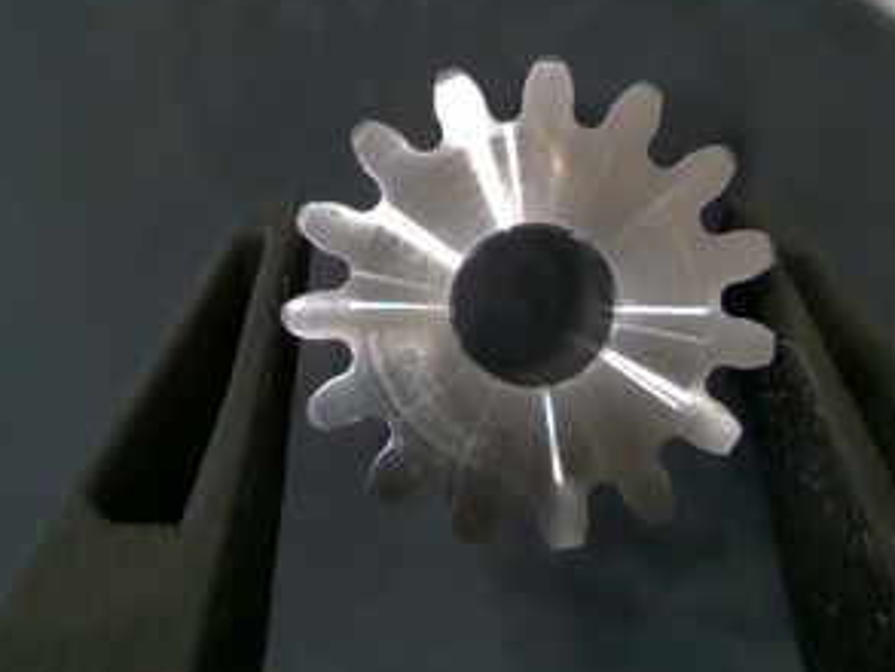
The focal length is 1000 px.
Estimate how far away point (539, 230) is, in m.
0.10
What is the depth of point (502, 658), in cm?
18.3
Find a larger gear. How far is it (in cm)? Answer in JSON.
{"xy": [539, 429], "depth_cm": 9.5}
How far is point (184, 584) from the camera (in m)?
0.07
